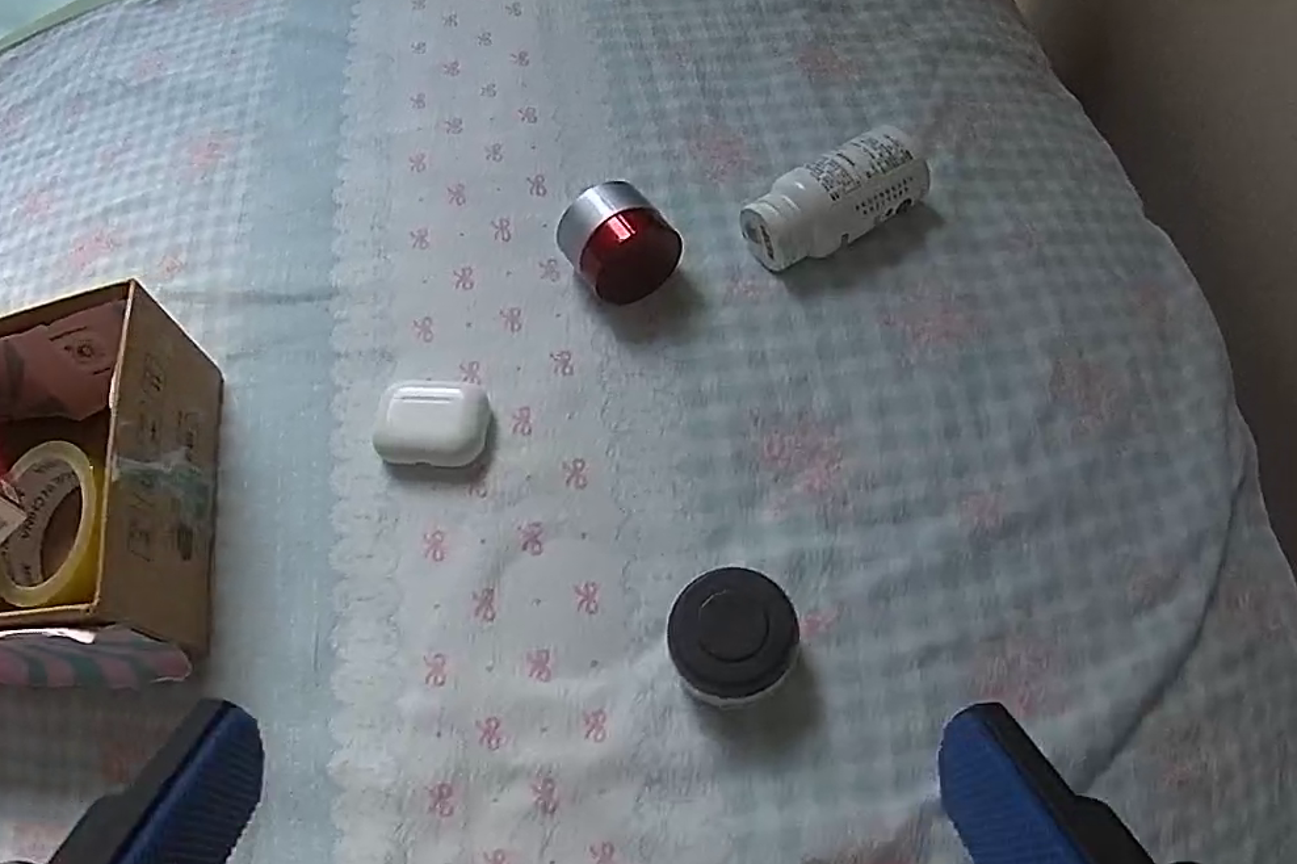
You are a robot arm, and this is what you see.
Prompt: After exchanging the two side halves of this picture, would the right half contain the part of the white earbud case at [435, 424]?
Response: yes

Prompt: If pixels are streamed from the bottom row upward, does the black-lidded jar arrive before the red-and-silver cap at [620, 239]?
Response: yes

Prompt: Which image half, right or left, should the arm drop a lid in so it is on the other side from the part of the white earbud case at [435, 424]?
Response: right

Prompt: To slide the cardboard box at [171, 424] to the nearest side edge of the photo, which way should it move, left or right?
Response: left

